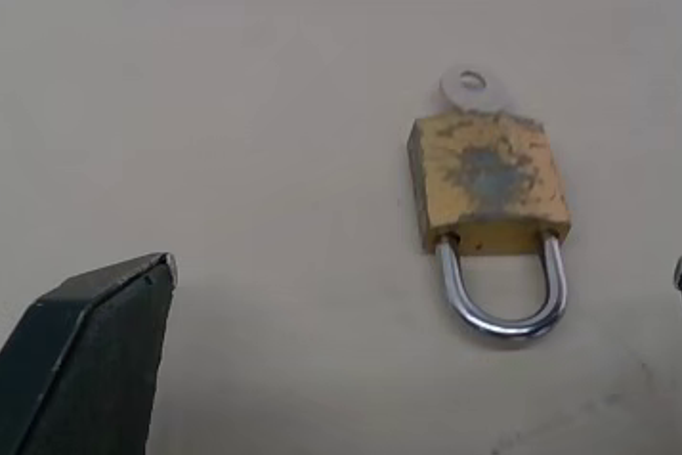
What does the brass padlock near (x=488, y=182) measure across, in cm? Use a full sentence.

Measured across, the brass padlock near (x=488, y=182) comes to 2.4 cm.

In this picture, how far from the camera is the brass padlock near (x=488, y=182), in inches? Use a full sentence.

Looking through the camera, the brass padlock near (x=488, y=182) is about 4.9 in away.

